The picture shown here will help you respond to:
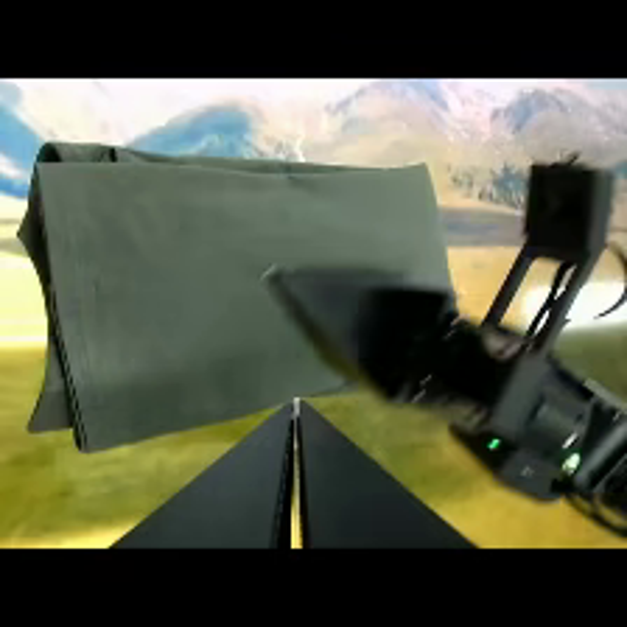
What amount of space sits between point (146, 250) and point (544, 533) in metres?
0.45

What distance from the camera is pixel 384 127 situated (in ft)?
2.13

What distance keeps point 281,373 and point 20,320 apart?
19.3cm

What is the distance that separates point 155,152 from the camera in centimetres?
54.5

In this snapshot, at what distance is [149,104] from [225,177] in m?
0.10

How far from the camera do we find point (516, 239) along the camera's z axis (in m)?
0.69

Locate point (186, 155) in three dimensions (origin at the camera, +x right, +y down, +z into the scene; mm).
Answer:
(-87, -139, 553)

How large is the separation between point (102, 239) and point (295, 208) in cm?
15.8

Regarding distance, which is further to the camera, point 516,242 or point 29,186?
point 516,242

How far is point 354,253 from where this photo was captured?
21.83 inches

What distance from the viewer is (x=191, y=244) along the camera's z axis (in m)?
0.49

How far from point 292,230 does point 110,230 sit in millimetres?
143

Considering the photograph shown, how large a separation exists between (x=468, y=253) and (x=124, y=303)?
0.35 m

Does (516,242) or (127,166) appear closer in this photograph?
(127,166)

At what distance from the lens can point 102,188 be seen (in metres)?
0.47

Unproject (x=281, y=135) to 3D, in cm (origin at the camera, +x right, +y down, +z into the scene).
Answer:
(-1.0, -16.9, 60.0)

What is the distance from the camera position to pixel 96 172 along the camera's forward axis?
46.7cm

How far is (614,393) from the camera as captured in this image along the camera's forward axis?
2.286 feet

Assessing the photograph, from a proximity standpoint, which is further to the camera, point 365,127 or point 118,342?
point 365,127

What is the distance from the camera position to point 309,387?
52.7 centimetres

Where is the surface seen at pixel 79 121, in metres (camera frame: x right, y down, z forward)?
(-0.166, -0.159, 0.526)
